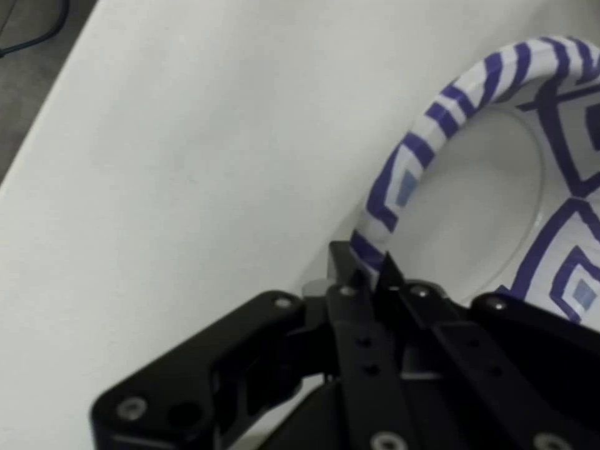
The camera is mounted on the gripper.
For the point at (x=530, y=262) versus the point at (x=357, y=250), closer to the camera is the point at (x=357, y=250).
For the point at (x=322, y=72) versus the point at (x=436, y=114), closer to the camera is the point at (x=436, y=114).
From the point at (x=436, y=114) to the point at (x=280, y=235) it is 0.086 metres.
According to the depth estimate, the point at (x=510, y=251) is 0.225 metres from the camera.
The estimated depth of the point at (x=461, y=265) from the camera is 0.229 metres.
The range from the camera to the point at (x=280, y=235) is 0.203 metres.
